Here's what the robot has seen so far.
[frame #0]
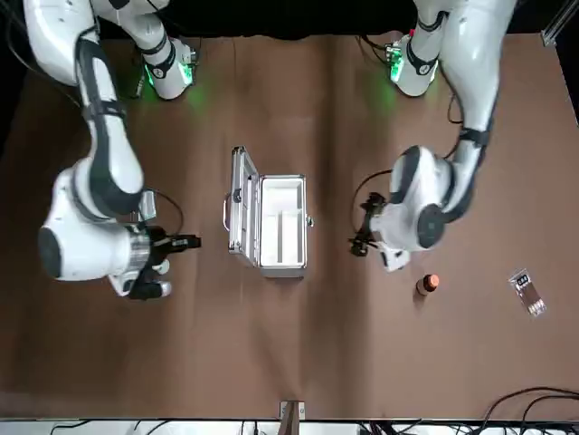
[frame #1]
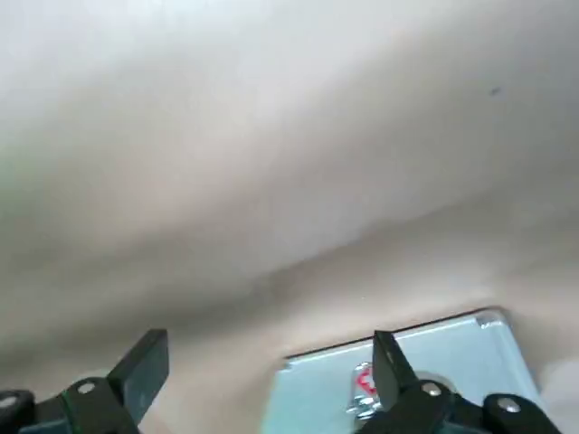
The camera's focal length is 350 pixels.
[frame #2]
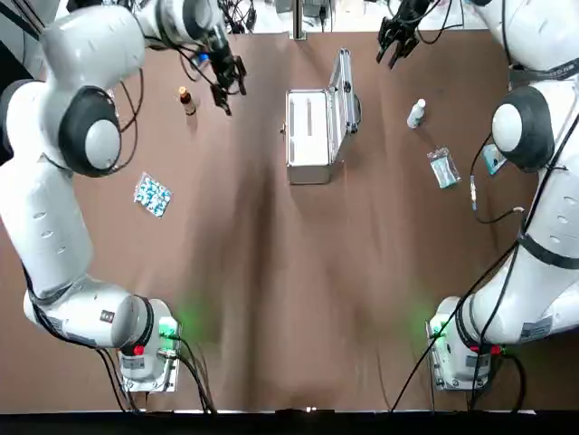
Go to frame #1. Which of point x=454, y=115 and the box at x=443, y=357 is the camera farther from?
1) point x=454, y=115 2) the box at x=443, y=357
2)
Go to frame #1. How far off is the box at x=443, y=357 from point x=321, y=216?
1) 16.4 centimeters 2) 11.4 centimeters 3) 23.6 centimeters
1)
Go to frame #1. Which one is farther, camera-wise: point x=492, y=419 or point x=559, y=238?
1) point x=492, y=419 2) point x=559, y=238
2)
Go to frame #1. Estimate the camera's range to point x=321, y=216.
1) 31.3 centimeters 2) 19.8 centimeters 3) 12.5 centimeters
1)
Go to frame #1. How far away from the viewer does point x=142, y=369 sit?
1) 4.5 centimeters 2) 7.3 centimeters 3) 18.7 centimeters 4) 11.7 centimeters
4)
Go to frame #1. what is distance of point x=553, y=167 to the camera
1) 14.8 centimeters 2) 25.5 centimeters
2)
